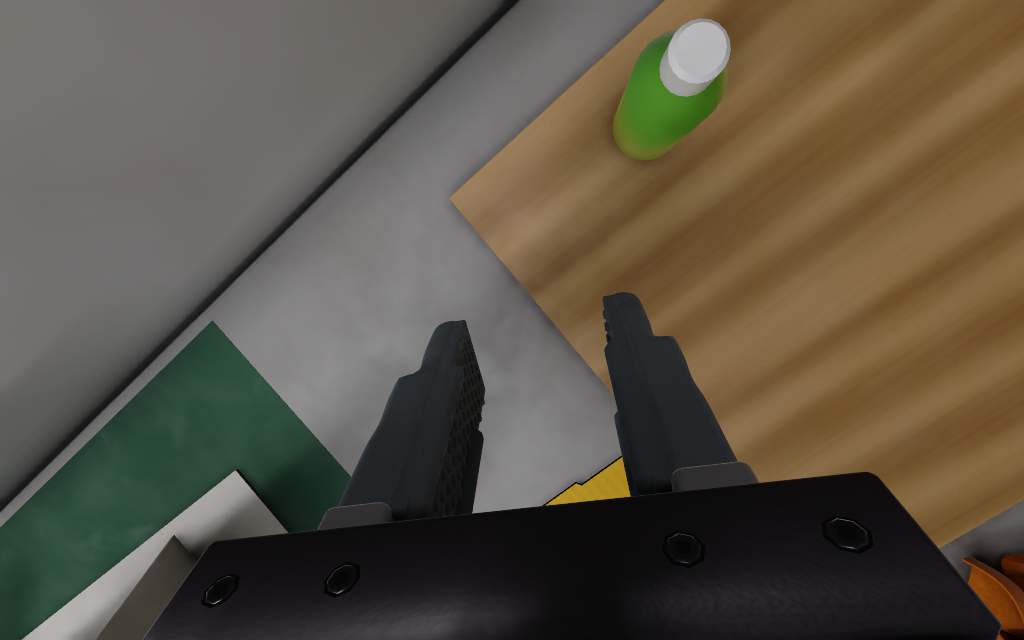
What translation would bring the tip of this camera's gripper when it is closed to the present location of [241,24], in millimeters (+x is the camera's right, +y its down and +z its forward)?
(-109, -117, 21)

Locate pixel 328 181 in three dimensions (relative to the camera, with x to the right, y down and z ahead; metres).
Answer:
(-0.127, -0.096, 0.329)

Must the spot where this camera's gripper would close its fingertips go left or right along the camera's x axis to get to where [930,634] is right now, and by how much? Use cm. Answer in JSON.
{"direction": "right", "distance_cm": 2.9}

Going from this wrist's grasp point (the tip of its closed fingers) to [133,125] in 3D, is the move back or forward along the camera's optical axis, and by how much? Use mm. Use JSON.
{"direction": "forward", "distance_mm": 24}

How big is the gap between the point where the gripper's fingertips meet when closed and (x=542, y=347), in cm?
17.2

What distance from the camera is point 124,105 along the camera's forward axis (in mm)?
168

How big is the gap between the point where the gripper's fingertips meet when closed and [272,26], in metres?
0.16

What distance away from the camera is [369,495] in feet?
0.29

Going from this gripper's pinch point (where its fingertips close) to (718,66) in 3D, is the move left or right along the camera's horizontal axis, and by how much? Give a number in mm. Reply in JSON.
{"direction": "right", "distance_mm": 65}

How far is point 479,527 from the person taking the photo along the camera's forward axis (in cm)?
6.4

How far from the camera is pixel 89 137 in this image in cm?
16.9

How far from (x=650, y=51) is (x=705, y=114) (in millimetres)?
35

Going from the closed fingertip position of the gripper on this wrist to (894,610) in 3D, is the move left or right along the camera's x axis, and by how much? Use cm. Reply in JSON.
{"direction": "right", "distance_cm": 2.8}

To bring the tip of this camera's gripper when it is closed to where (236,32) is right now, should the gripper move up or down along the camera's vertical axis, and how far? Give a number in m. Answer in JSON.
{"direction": "up", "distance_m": 0.115}

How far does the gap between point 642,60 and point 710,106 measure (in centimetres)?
3.5

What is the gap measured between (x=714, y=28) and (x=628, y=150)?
10.6cm

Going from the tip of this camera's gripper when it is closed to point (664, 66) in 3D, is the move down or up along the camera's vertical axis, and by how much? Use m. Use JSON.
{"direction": "up", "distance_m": 0.105}

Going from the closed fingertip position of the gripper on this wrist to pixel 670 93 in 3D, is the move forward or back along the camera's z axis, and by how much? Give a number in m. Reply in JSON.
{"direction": "forward", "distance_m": 0.038}

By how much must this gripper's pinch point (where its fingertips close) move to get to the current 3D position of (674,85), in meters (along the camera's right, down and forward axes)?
(0.053, -0.099, 0.030)

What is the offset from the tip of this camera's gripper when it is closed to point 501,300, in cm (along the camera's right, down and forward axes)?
(-1.6, -2.1, 16.9)
